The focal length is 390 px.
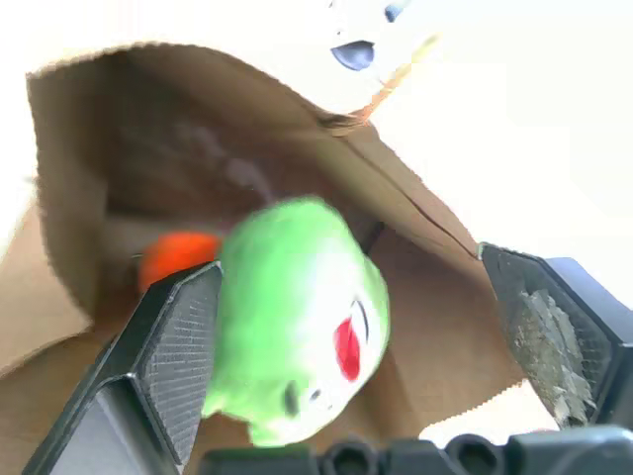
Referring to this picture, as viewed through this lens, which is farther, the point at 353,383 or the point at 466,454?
the point at 353,383

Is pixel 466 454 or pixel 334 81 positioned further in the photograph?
pixel 334 81

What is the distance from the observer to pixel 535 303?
0.261 feet

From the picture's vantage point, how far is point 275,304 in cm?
12.4

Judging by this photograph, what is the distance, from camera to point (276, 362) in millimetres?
109

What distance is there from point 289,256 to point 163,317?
60mm

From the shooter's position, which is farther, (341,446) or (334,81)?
(334,81)

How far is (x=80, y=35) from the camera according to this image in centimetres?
11.9

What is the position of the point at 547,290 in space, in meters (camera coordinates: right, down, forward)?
(0.046, 0.010, 0.076)

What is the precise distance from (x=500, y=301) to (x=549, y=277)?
22 mm

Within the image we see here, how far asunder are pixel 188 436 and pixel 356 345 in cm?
5.9

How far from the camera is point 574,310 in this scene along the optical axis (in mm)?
68

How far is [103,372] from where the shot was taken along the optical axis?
0.060m

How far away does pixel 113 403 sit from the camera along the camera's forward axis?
0.059 meters

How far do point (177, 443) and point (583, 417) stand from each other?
72mm

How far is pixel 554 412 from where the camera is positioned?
76mm

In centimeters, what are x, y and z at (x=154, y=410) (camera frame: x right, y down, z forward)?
(-2.6, 2.9, 6.5)
